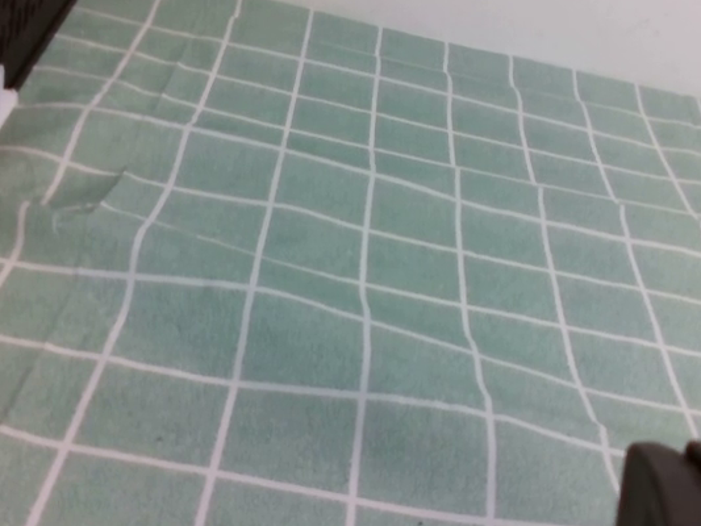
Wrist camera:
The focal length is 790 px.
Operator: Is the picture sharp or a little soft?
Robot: A little soft
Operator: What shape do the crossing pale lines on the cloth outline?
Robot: They outline roughly square boxes, some of them bent by wrinkles.
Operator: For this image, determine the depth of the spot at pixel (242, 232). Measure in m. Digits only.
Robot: 0.369
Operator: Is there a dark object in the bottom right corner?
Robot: Yes, there is.
